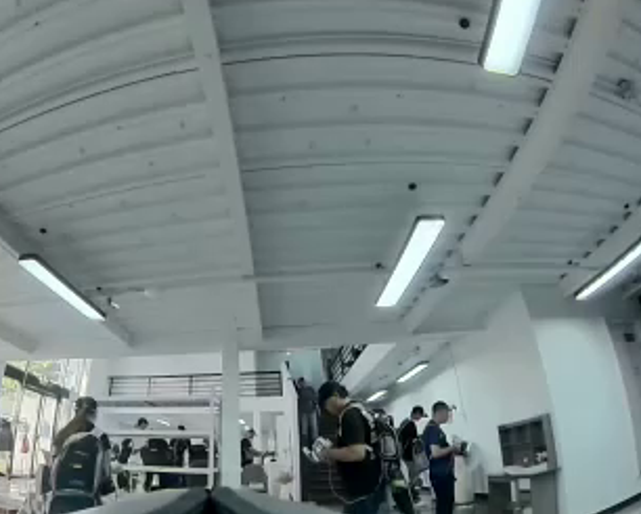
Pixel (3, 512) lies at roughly 5.8ft from the camera.
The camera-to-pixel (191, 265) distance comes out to 9.1ft.
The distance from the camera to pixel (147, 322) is 11.5ft.
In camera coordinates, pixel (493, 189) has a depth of 8.5ft.
